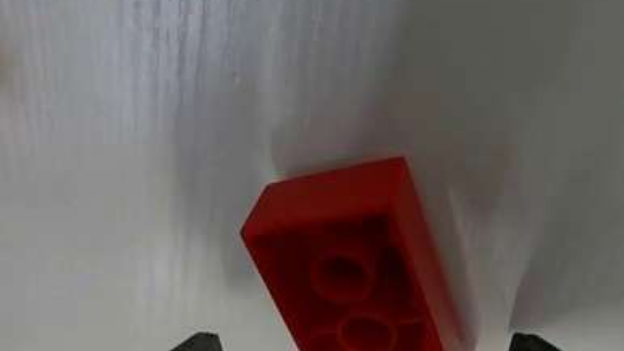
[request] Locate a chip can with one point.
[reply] The camera can't see the chip can from here.
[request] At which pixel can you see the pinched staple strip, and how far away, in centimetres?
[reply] I can't tell, because I don't see any pinched staple strip.
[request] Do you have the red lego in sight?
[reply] yep
